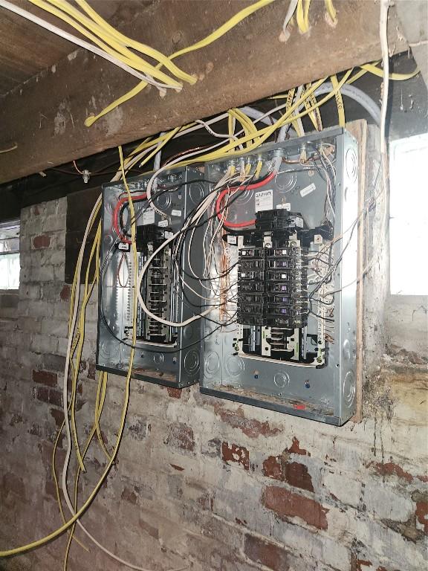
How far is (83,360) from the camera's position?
5.26 ft

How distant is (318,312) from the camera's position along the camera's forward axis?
1009mm

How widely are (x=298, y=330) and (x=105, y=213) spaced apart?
80cm

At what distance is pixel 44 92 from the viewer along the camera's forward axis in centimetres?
109

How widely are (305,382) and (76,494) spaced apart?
3.77 ft

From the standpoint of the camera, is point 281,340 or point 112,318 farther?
point 112,318

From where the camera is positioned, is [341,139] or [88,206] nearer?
[341,139]

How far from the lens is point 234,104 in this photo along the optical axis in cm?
82

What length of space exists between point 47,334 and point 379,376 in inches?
55.3

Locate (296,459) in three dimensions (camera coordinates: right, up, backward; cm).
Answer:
(24, -50, -110)

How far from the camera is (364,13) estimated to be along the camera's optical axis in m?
0.64

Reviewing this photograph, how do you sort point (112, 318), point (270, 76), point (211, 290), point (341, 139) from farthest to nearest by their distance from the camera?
point (112, 318), point (211, 290), point (341, 139), point (270, 76)

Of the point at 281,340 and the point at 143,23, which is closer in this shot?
the point at 143,23

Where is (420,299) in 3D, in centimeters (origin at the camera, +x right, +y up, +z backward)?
(55, -4, -101)

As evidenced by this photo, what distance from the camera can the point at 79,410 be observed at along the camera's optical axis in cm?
160

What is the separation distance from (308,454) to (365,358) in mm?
325

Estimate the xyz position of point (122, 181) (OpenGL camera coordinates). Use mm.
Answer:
(-317, 358, -1313)

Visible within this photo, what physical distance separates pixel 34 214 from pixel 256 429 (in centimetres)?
145

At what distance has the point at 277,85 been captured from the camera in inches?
29.6

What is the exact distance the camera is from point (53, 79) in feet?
3.49

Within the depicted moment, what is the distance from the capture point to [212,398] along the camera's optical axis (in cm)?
127

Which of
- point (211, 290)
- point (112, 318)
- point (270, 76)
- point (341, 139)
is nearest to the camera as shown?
point (270, 76)

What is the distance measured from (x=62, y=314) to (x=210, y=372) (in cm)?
87
